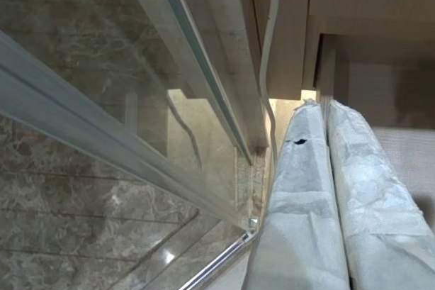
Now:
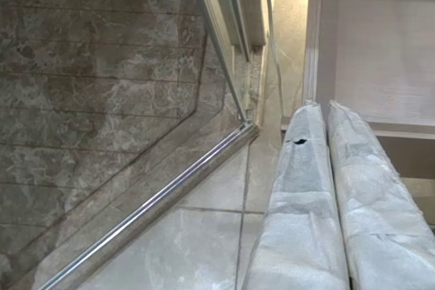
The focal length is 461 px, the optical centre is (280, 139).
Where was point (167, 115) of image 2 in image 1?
[168, 220]
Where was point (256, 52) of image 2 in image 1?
[259, 154]
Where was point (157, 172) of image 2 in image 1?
[158, 282]
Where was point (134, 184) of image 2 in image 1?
out of view
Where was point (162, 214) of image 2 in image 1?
out of view
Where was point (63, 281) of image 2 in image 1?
out of view
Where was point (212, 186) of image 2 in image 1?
out of view
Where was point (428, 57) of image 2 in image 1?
out of view
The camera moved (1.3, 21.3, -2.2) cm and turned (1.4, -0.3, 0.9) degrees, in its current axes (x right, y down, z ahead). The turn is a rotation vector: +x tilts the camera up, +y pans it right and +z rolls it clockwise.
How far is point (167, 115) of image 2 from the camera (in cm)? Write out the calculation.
In image 1: (168, 220)
Lens distortion: small
Corrected for the turn = (168, 220) rotated by (-1.4, 0.3, -0.9) degrees = (171, 233)
Shift in y = 233 - 115 = 118 px
Pixels from centre = 233 - 139 = 94 px
Depth = (focal length * move down - pixels from centre * move ahead) / shift = (461 * 21.3 - 94 * (-2.2)) / 118 = (9819.3 - (-206.8)) / 118 = 10026.1 / 118 = 85.0 cm
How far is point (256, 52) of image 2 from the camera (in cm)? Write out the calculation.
In image 1: (259, 154)
Lens distortion: small
Corrected for the turn = (259, 154) rotated by (-1.4, 0.3, -0.9) degrees = (262, 166)
Shift in y = 166 - 52 = 114 px
Pixels from centre = 166 - 139 = 27 px
Depth = (focal length * move down - pixels from centre * move ahead) / shift = (461 * 21.3 - 27 * (-2.2)) / 114 = (9819.3 - (-59.4)) / 114 = 9878.7 / 114 = 86.7 cm
